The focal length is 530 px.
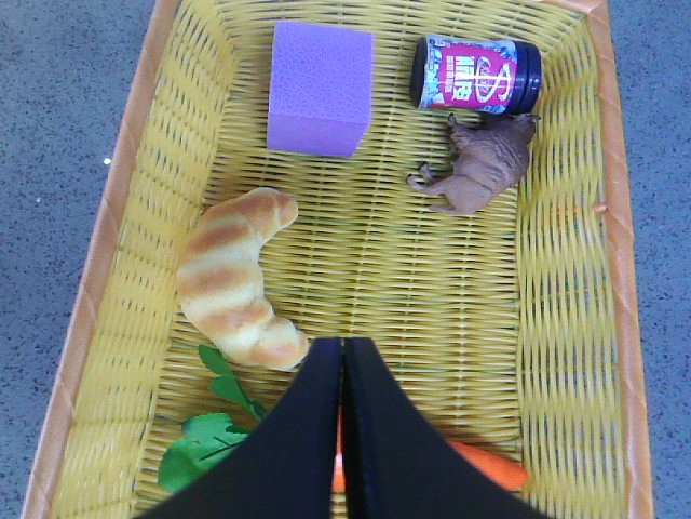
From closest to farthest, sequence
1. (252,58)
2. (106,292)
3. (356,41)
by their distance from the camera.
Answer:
1. (106,292)
2. (356,41)
3. (252,58)

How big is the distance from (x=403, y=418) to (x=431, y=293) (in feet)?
0.89

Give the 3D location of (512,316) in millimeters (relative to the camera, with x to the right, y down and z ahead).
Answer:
(111, 45, 346)

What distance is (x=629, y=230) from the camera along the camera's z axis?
0.31m

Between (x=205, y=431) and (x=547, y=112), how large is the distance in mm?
300

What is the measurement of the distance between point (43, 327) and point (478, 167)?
290mm

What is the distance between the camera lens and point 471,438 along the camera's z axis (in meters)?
0.32

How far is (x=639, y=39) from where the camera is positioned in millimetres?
427

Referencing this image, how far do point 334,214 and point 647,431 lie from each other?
21.5cm

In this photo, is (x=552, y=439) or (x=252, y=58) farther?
(x=252, y=58)

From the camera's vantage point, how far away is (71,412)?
252 mm

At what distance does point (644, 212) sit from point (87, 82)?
0.40 metres

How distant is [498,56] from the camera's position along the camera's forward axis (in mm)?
350

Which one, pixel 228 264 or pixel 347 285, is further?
pixel 347 285

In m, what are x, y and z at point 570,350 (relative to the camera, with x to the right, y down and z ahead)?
(0.132, 0.060, 0.310)

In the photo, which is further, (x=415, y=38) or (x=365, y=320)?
(x=415, y=38)

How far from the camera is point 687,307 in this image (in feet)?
1.21

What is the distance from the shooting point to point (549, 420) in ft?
1.02

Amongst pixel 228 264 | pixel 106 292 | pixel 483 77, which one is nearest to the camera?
pixel 106 292

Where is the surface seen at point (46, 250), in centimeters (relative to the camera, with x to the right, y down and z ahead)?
(-18.6, 0.2, 33.9)

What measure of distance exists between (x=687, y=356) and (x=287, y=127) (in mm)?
303

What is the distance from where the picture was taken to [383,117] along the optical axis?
377 mm

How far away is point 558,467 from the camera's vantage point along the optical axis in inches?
11.73
